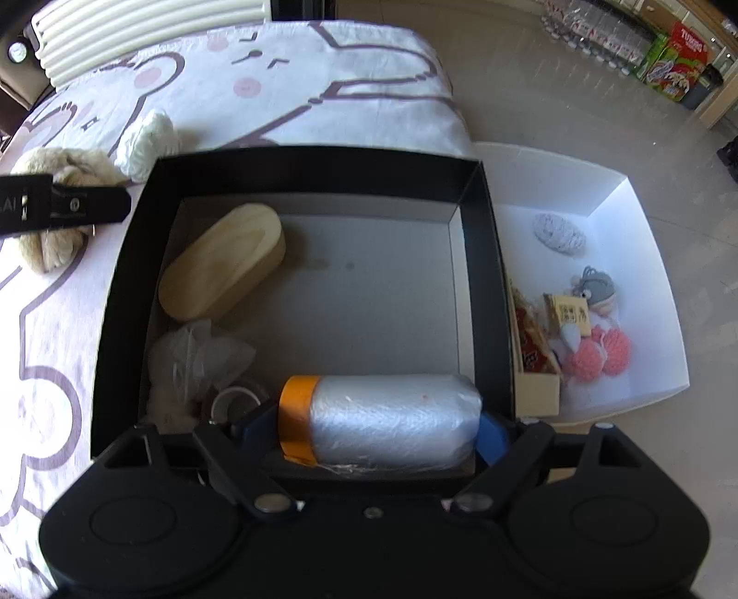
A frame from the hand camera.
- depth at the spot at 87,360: 7.3 in
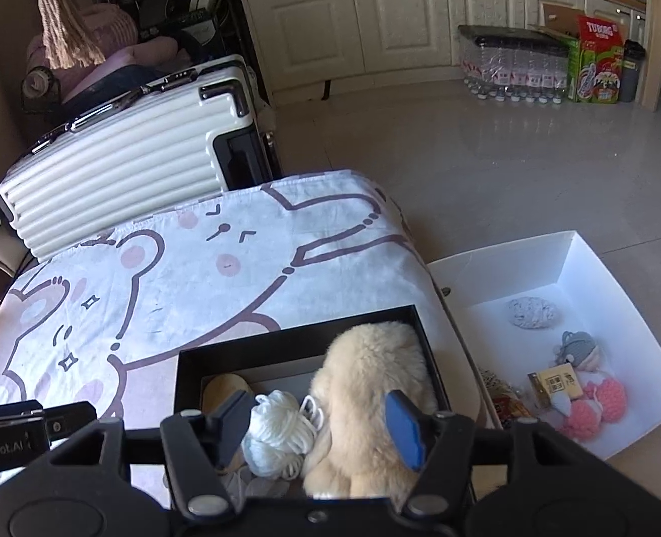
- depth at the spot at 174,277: 17.6 in
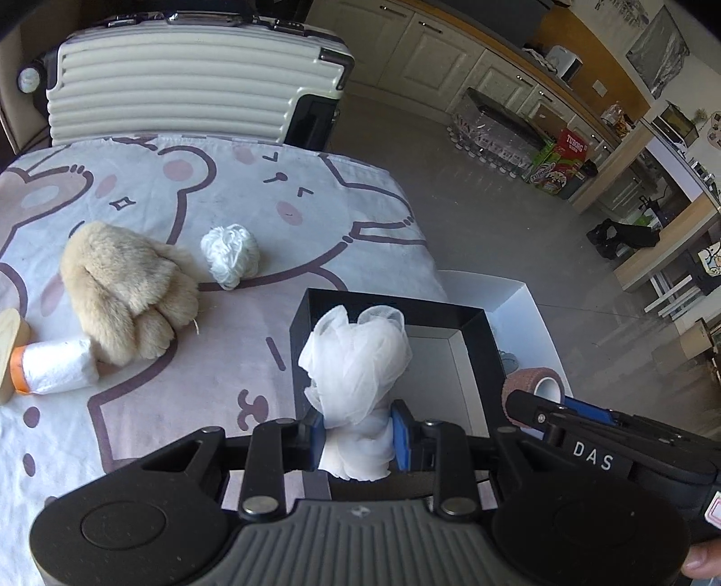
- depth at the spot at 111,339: 8.2 in
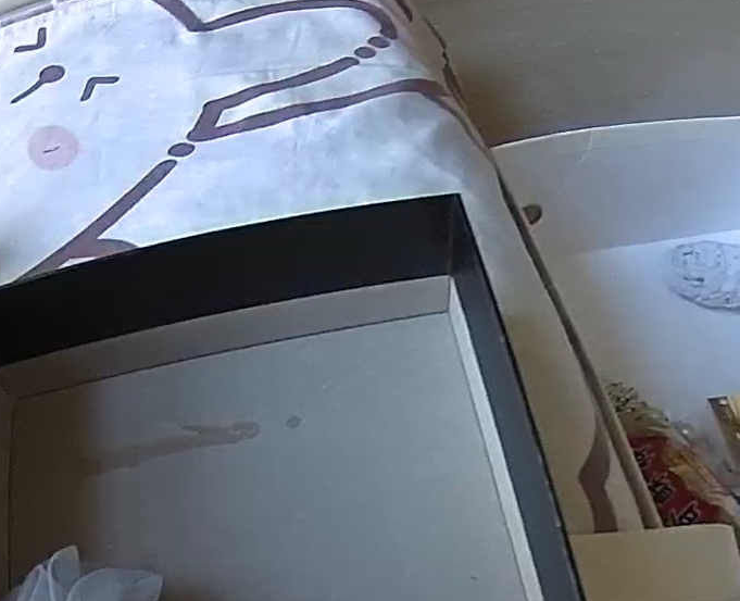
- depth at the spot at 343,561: 9.8 in
